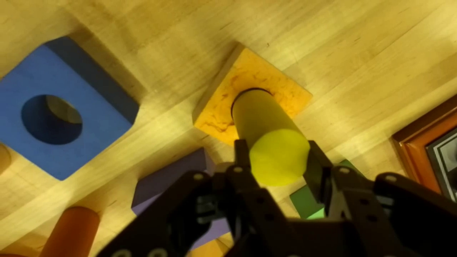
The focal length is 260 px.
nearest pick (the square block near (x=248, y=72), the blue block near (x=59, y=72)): the blue block
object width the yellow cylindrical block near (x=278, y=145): 3.0 cm
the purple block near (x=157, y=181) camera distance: 23.6 cm
